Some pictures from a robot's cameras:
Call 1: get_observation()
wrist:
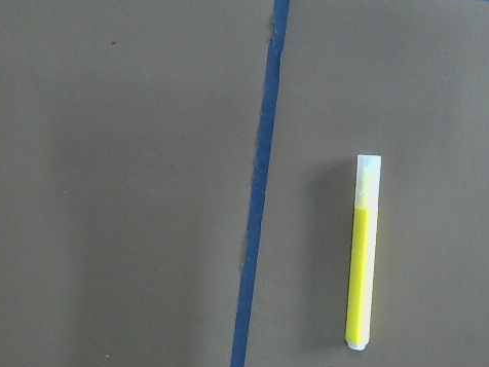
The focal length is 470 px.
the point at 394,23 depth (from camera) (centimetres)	31.2
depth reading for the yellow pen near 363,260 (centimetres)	31.5
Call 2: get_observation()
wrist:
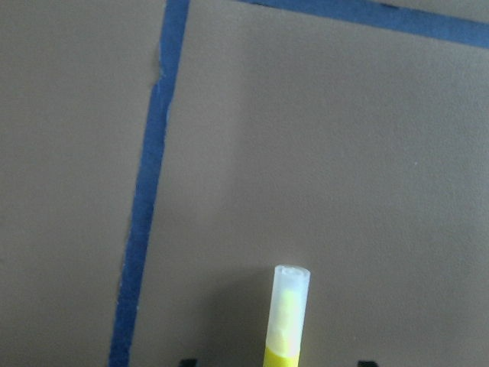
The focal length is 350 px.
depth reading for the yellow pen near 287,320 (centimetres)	15.7
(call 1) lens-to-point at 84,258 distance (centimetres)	33.7
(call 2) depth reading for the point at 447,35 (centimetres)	15.2
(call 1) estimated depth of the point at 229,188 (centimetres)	32.7
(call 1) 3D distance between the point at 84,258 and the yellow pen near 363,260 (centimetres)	19.3
